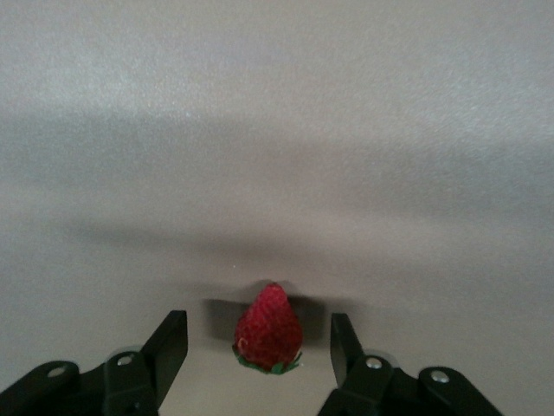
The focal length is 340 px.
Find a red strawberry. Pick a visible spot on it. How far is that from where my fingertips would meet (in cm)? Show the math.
Where the fingertips would meet: at (258, 338), depth ~ 16.4 cm
Red strawberry: at (268, 333), depth ~ 14.1 cm
Ahead = object depth - fingertip depth = 14.1 - 16.4 = -2.3 cm
Right of the fingertips ~ 0.6 cm
Down from the fingertips ~ -1.1 cm
Distance = sqrt(ahead**2 + right**2 + down**2) = sqrt((-2.3)**2 + 0.6**2 + (-1.1)**2) = 2.6 cm
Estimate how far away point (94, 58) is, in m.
0.139
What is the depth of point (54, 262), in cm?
16.2
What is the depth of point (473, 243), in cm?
14.2
